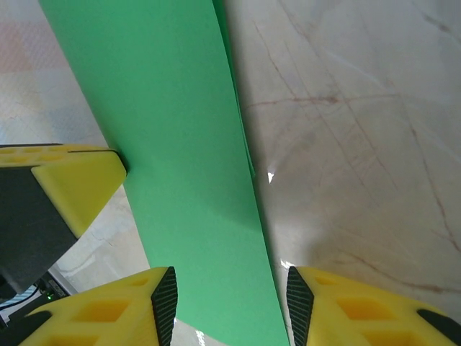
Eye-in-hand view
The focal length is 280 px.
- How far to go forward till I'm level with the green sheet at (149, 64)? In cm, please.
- 4.5 cm
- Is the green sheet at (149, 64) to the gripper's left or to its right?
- left
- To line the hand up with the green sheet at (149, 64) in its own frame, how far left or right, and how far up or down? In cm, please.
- left 3.1 cm, up 6.3 cm
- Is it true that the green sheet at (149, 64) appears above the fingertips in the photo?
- yes
